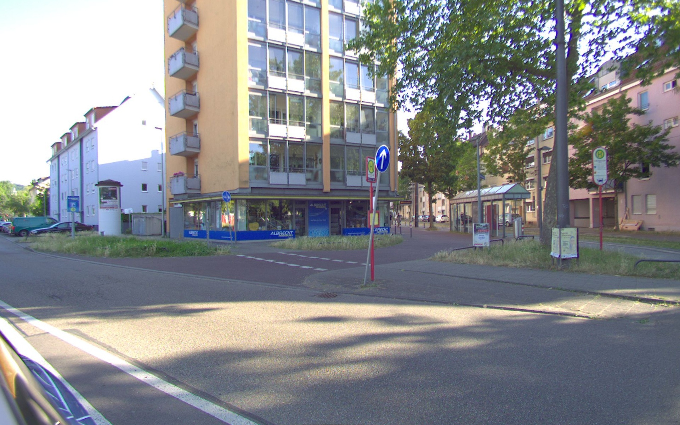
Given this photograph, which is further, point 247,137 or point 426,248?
point 247,137

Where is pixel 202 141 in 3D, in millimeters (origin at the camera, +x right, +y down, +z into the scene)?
(-8932, -4618, 23910)

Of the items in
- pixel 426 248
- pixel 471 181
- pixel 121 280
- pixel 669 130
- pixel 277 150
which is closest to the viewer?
pixel 121 280

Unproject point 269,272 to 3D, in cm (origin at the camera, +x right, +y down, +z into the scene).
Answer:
(-202, 184, 1097)

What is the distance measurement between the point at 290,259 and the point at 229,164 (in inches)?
392

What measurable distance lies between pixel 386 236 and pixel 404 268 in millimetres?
10796

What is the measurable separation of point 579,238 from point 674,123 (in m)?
25.3

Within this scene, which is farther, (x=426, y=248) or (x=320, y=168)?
(x=320, y=168)

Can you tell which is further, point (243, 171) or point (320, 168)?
point (320, 168)

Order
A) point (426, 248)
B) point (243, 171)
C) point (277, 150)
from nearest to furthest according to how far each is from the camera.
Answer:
point (426, 248)
point (243, 171)
point (277, 150)

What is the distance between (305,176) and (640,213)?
1112 inches

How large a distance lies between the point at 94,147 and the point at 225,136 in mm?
31739

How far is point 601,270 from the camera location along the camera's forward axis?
32.0 ft

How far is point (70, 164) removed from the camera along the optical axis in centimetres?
5417

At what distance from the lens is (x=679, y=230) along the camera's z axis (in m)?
25.9

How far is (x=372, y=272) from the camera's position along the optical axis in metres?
10.6

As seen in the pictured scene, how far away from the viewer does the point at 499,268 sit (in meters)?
10.9

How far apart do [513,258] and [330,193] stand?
1244cm

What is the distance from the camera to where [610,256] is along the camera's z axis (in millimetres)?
11339

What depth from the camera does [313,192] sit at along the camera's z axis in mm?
21911

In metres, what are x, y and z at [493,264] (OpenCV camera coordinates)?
(5.12, 1.68, 11.44)

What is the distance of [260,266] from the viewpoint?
12.2 meters

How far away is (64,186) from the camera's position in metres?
57.2
